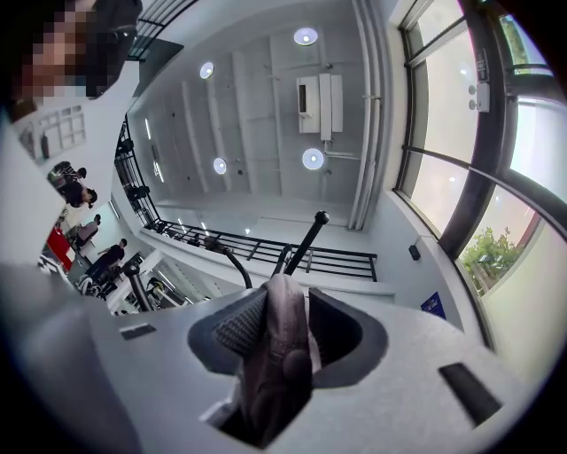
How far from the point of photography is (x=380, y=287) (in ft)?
5.545

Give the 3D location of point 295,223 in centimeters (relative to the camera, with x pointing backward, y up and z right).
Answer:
(-398.9, -0.8, 28.4)

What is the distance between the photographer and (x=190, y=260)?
254.7 cm

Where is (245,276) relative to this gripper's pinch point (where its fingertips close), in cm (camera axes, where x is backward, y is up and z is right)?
(-16.5, -6.2, -7.9)

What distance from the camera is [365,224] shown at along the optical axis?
3239mm

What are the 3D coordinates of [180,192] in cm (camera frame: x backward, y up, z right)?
(-679.7, 180.1, -637.3)

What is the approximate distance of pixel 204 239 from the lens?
3505 mm

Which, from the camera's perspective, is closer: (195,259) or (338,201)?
(195,259)

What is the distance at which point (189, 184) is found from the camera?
20.639 ft

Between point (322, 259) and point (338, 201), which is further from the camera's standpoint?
point (338, 201)

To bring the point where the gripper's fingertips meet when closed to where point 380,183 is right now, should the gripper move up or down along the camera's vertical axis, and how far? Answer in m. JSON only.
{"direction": "up", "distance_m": 0.921}

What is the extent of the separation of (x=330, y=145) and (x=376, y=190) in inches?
61.56

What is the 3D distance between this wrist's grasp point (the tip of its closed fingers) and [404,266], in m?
2.188

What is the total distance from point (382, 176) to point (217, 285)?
4967mm

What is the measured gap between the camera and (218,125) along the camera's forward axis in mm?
4257

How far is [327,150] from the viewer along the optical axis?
306.9cm

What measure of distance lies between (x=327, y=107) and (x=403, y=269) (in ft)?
11.487

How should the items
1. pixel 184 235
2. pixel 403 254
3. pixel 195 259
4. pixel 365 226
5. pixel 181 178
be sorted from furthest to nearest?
pixel 181 178 → pixel 184 235 → pixel 365 226 → pixel 195 259 → pixel 403 254

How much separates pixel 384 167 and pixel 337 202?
6.592ft

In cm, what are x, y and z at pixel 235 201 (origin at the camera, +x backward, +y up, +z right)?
(-527.5, 86.0, -207.7)

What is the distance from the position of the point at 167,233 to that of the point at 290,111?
5.995 meters

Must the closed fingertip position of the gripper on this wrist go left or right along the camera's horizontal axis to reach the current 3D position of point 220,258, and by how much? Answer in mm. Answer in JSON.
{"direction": "left", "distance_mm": 1306}

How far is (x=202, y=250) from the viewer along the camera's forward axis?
2.672 m

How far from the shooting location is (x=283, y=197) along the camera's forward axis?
5.010m

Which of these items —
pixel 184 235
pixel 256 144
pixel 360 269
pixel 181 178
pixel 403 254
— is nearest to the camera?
pixel 403 254

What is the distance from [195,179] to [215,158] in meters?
1.970

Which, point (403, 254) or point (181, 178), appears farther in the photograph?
point (181, 178)
